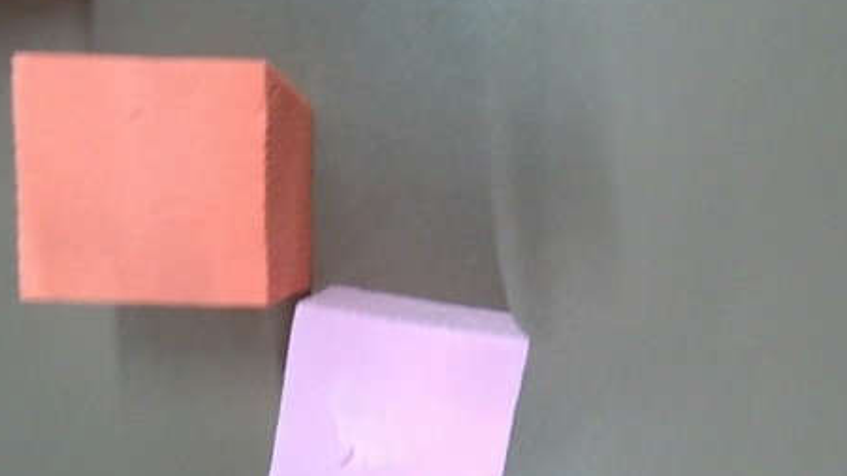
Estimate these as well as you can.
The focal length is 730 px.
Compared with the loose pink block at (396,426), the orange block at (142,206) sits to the left in the photo.
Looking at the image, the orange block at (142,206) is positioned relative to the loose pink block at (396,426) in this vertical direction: up.
